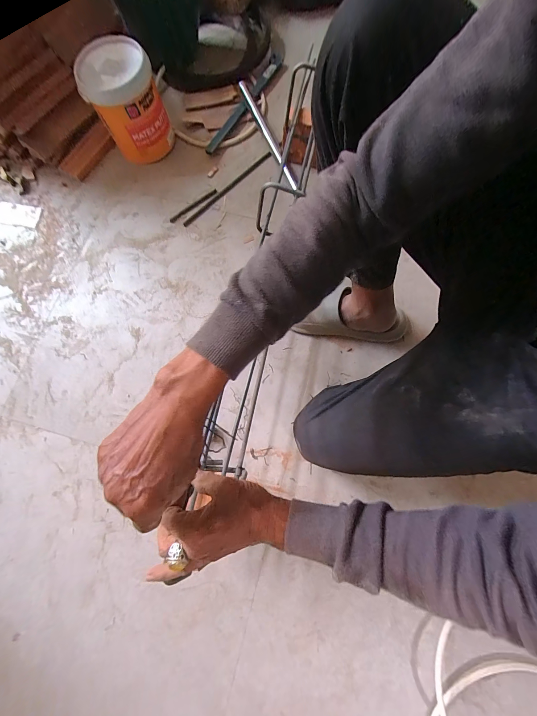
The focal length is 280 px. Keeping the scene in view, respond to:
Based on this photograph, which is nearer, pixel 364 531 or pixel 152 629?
pixel 364 531

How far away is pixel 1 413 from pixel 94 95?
0.687m

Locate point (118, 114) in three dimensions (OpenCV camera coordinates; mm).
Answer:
(-325, -526, 596)

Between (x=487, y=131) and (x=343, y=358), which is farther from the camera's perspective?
(x=343, y=358)

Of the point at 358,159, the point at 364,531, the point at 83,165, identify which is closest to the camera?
the point at 358,159

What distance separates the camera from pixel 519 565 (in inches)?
8.24

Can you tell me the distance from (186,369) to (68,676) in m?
0.635

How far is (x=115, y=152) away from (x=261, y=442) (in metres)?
0.771

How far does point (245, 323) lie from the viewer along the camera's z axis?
0.235 m

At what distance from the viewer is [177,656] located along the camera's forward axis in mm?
474

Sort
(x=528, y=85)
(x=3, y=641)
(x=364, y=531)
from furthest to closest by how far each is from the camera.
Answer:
(x=3, y=641) → (x=364, y=531) → (x=528, y=85)

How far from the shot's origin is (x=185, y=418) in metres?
0.229

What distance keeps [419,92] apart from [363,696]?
31.24 inches

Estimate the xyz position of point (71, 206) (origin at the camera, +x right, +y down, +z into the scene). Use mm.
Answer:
(-485, -372, 678)

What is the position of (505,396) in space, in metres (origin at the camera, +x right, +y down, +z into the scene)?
(0.270, 0.044, 0.315)

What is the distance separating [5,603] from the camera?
489 millimetres

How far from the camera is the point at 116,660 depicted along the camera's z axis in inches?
18.64

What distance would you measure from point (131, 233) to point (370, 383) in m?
0.640

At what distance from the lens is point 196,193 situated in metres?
0.688

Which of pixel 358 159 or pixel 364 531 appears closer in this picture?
pixel 358 159

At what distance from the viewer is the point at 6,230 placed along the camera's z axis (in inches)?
26.30

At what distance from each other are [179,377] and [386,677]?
636 millimetres

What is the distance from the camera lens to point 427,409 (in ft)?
1.169
